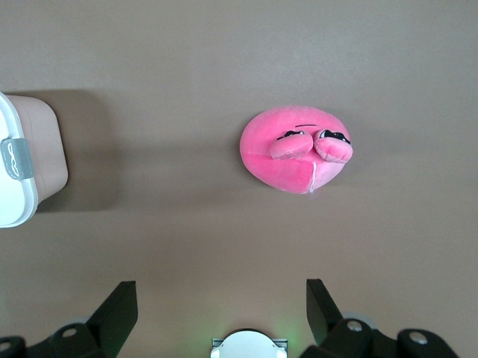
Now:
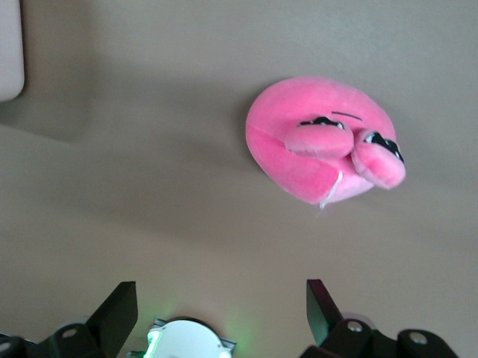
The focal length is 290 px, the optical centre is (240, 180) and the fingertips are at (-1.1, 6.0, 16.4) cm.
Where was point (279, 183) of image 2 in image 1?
[277, 185]
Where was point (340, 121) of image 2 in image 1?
[301, 130]
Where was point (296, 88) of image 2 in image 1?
[266, 118]
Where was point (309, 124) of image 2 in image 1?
[282, 138]
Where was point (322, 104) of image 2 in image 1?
[287, 123]
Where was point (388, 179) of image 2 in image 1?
[343, 156]
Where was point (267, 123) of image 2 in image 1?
[255, 147]
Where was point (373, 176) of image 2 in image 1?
[333, 157]
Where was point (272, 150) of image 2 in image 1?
[264, 164]
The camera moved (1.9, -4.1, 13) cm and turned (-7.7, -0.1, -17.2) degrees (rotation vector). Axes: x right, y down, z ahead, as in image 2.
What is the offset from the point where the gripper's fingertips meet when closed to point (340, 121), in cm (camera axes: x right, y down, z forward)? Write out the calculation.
In image 1: (301, 130)
Lens distortion: small
Corrected for the turn = (301, 130) rotated by (7.7, 0.1, 17.2) degrees = (322, 111)
Parallax in x = 322 - 340 = -18 px
Pixels from centre = 322 - 240 = 82 px
Depth = (focal length * move right - pixels from centre * move ahead) / parallax = (290 * 1.9 - 82 * 13) / (-18) = (551 - 1066) / (-18) = -515 / (-18) = 28.6 cm
Right of the camera = (x - centre x) * depth / focal length = (340 - 240) * 28.6 / 290 = 9.9 cm
Down from the camera = (y - centre y) * depth / focal length = (121 - 180) * 28.6 / 290 = -5.8 cm
From the fingertips = (right, down, depth) - fingertips = (9.9, -5.8, 28.6) - (-1.1, 6.0, 16.4) = (11.0, -11.8, 12.2) cm
Is that point where the fingertips would close? no
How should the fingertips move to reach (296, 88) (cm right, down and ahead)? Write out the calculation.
In image 1: (266, 118)
Lens distortion: small
Corrected for the turn = (266, 118) rotated by (7.7, 0.1, 17.2) degrees = (291, 88)
Parallax in x = 291 - 296 = -5 px, too small to triangulate
Depth ~ 32.8 cm
Right of the camera = (x - centre x) * depth / focal length = (296 - 240) * 32.8 / 290 = 6.3 cm
Down from the camera = (y - centre y) * depth / focal length = (88 - 180) * 32.8 / 290 = -10.4 cm
From the fingertips = (right, down, depth) - fingertips = (6.3, -10.4, 32.8) - (-1.1, 6.0, 16.4) = (7.4, -16.4, 16.4) cm
Is that point where the fingertips would close? no
